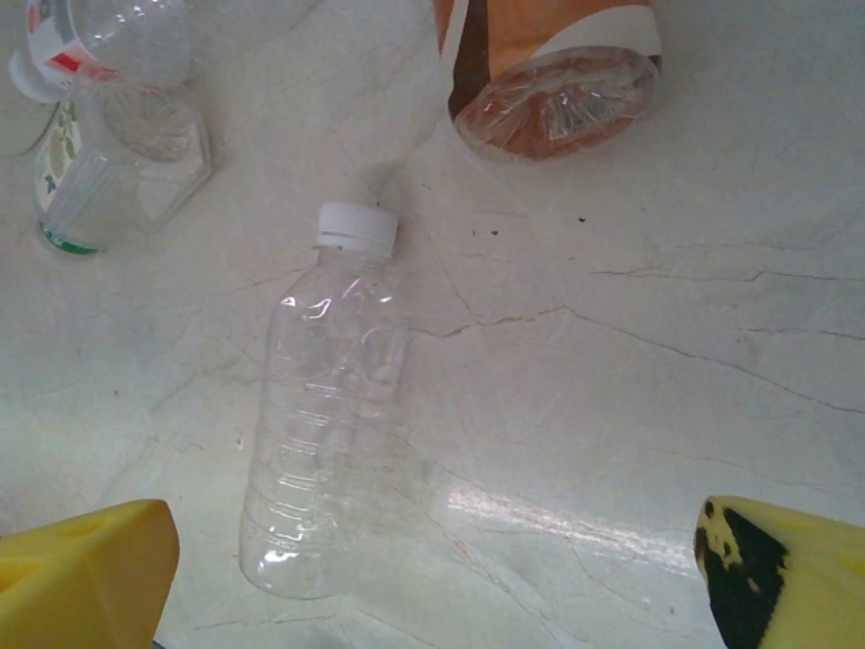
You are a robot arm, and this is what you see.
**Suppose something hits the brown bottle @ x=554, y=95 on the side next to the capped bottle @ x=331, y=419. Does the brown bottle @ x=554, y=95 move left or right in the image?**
Right.

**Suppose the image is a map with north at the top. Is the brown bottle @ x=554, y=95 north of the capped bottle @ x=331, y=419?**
Yes.

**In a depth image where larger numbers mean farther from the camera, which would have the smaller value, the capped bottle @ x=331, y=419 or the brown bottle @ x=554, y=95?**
The brown bottle.

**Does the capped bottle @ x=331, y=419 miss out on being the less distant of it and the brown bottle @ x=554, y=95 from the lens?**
Yes.

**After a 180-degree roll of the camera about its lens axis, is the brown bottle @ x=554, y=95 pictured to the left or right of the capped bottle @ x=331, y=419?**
Left.

